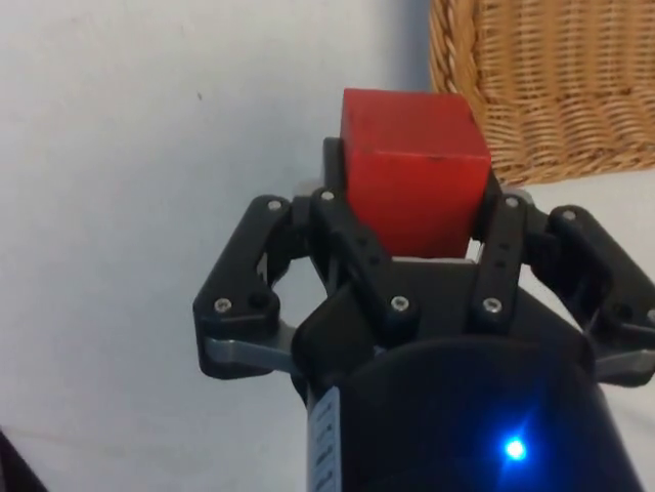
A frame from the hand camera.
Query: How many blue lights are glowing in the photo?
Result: There is one glowing blue light.
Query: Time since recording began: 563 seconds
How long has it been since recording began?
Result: 563 seconds
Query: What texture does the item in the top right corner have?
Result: A woven wicker texture
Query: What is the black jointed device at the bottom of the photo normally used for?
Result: Gripping and picking up objects
Query: distance from camera to the spot at (122, 311)?
Result: The spot at (122, 311) has a depth from the camera of 52.2 cm.
Query: Range to the basket at (542, 87)?
Result: The camera's distance to the basket at (542, 87) comes out to 40.6 cm.
